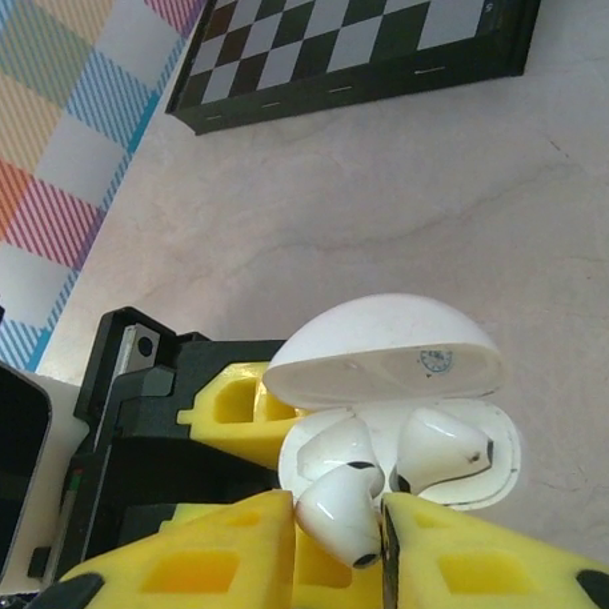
In a straight line, how far is the white charging case @ x=376, y=359 from the fingertips?
Answer: roughly 1.2 inches
